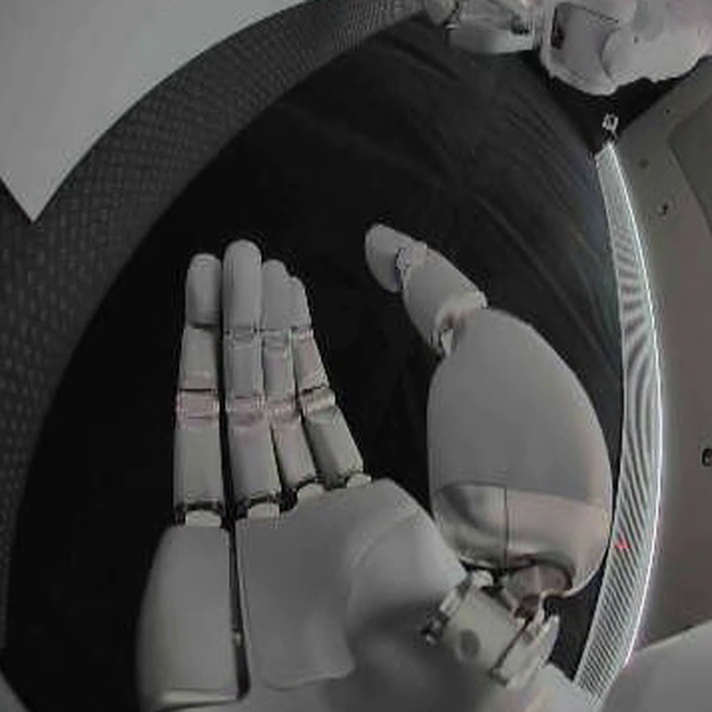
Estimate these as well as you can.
From the lens, point (575, 242) is about 121 cm away.
Of point (226, 76) and point (525, 210), the more remote from the camera is point (525, 210).
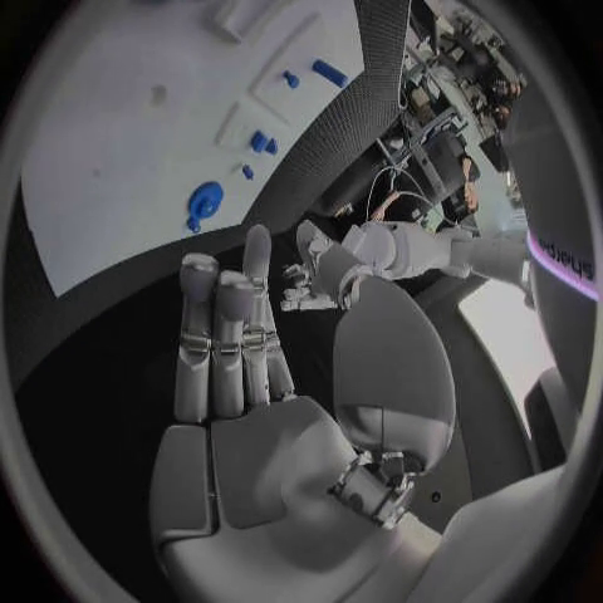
From the lens, point (180, 243) is about 27 cm away.
Of point (406, 179) and point (407, 244), the more remote from the camera is point (406, 179).
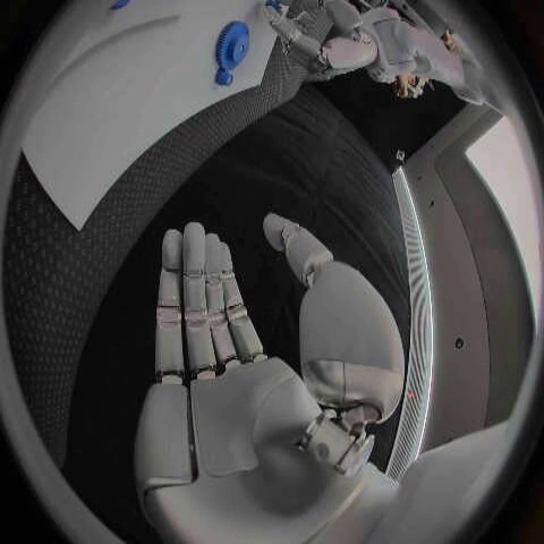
From the lens, point (161, 133) is about 13 cm away.
Of point (220, 107) and point (356, 236), the more remote from the camera is point (356, 236).
